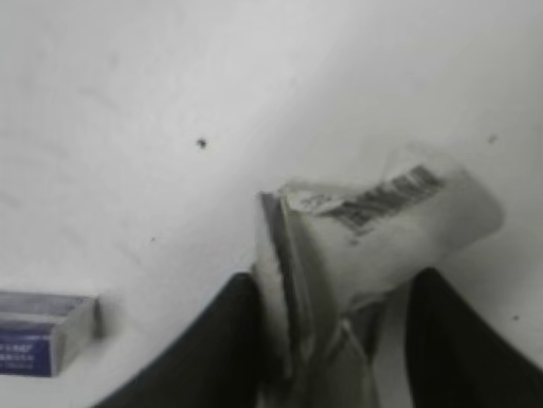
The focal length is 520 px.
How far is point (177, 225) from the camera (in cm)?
11.4
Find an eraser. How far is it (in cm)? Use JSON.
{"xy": [46, 327], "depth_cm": 10.7}
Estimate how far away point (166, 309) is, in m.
0.118
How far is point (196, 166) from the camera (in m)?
0.111
